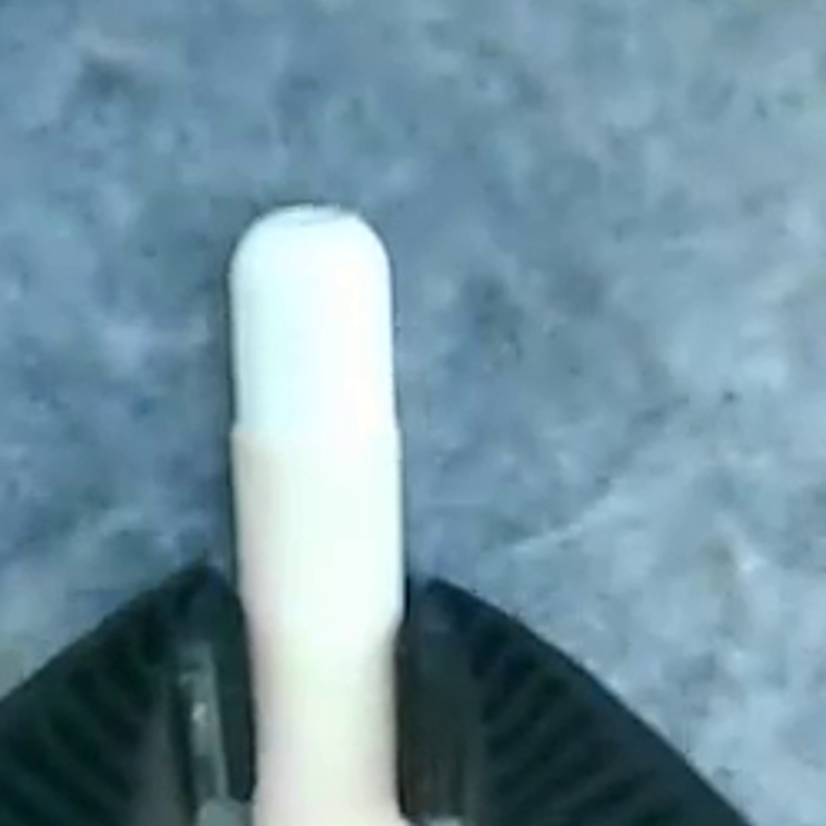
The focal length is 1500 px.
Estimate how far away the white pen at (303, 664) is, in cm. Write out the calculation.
Actual size ~ 1.1 cm
Edges: (252, 666), (395, 663)
Size in the image = sqrt((395 - 252)**2 + (666 - 663)**2) = 143 px
Depth = focal length * actual size / size in the image = 1500 * 1.1 / 143 = 11.5 cm
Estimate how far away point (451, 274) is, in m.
0.116
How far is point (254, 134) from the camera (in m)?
0.113
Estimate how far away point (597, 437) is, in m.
0.120
